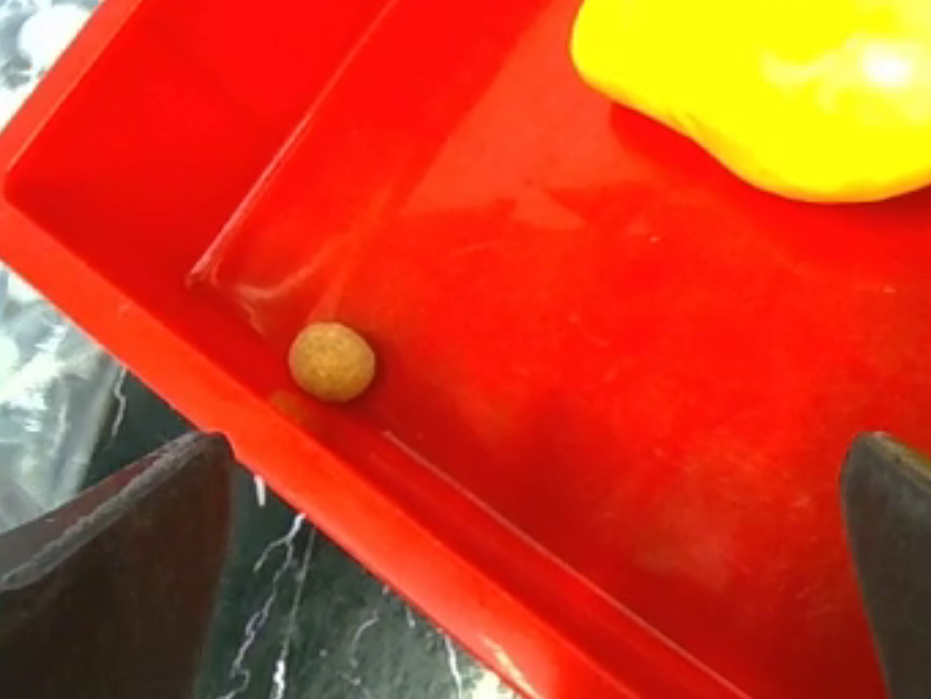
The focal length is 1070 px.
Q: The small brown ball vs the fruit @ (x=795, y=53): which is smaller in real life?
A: The small brown ball.
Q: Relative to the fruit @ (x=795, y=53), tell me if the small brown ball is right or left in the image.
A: Left.
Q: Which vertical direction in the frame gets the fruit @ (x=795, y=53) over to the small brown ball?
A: Down.
